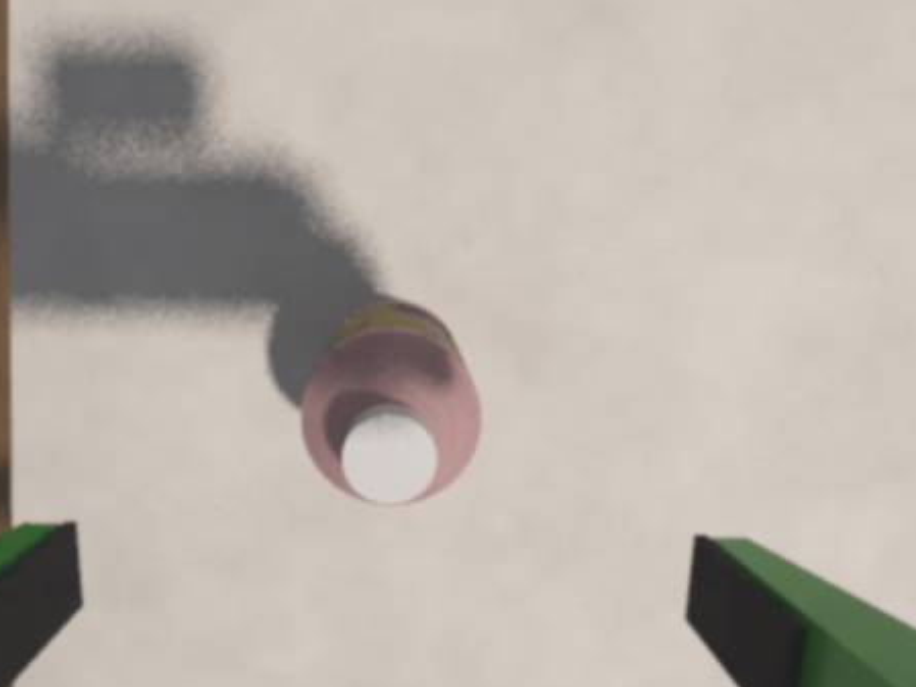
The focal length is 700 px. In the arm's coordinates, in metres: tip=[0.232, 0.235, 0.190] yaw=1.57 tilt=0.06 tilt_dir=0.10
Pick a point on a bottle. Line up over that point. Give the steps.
Bottle: at (390, 398)
Spot straight below the gripper: (390, 416)
Error right in the picture ≈ -0.001 m
Error up in the picture ≈ 0.001 m
Picture right, in the arm's axes = (cos(yaw), sin(yaw)) = (cos(1.57), sin(1.57)) = (0.001, 1.000)
Picture up, in the arm's axes = (-sin(yaw), cos(yaw)) = (-1.000, 0.001)
Move = error right × picture right + error up × picture up = -0.001 × (0.001, 1.000) + 0.001 × (-1.000, 0.001) = (-0.001, -0.001) m
Goal = tip + move = (0.232, 0.235) + (-0.001, -0.001) = (0.231, 0.234) m
Length of the move = √((-0.001)² + (-0.001)²) = 0.001 m
Lined up to begin with (within 0.02 m)? 0.001 < 0.02, so yes
